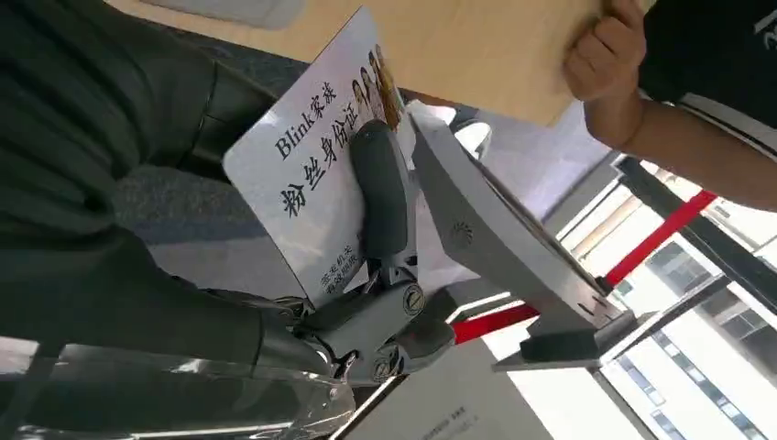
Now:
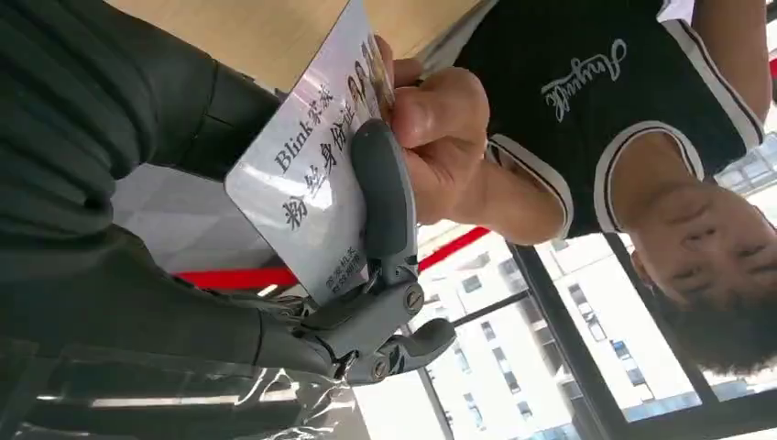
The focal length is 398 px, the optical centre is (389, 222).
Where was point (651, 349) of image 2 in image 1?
out of view
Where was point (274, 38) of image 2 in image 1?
[502, 58]
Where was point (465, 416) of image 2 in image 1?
out of view
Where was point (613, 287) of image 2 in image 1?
out of view
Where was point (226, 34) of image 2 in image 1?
[461, 69]
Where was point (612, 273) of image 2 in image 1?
out of view
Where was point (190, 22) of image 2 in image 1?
[432, 67]
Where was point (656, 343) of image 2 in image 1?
out of view
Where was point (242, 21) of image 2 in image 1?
[477, 49]
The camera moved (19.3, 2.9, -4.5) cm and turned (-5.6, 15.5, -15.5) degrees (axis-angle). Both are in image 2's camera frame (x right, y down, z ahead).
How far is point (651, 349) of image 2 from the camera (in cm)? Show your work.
Match in image 1: out of view, so can't triangulate
Depth ~ 247.0 cm
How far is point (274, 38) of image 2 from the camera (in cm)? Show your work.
Match in image 1: (502, 58)
Lens distortion: small
Without the rotation = (502, 58) rotated by (5.6, -15.5, 15.5) degrees = (439, 43)
Shift in x = 439 - 274 = 165 px
Pixels from centre = 439 - 389 = 50 px
Depth = (focal length * move right - pixels from centre * move ahead) / shift = (398 * 19.3 - 50 * (-4.5)) / 165 = (7681.4 - (-225)) / 165 = 7906.4 / 165 = 47.9 cm
